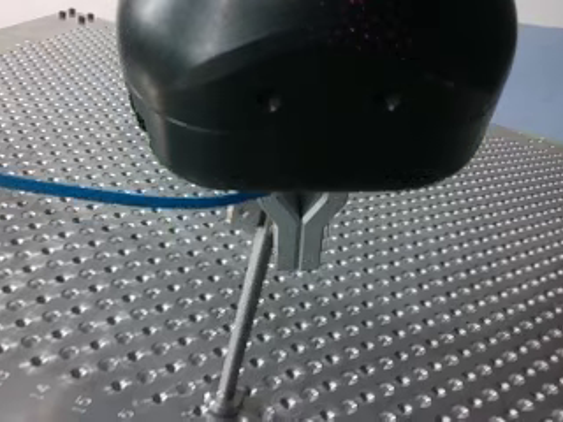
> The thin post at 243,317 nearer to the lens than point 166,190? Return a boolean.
true
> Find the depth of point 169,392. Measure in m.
0.253 meters
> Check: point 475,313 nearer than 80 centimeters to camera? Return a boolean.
true
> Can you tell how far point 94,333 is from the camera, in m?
0.273 meters
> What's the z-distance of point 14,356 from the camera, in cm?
24.9 centimeters
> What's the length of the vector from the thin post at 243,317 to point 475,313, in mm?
210 millimeters
